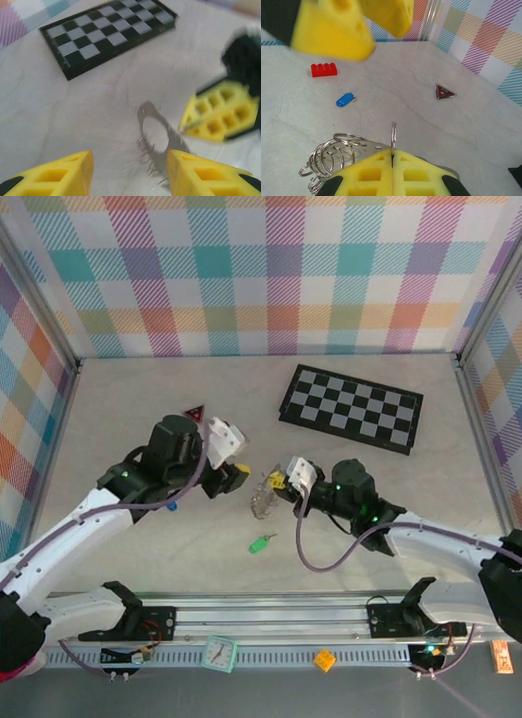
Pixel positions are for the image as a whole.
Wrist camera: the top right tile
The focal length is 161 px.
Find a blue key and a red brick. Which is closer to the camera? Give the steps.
Blue key: at (346, 99), depth ≈ 36.8 cm
Red brick: at (323, 70), depth ≈ 42.3 cm
Depths: 36.8 < 42.3
Closer: blue key
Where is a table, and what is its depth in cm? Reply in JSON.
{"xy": [457, 135], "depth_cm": 35.1}
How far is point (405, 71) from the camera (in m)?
0.521
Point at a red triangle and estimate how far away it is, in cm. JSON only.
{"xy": [445, 91], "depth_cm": 45.7}
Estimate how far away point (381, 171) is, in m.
0.068
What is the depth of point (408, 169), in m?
0.070
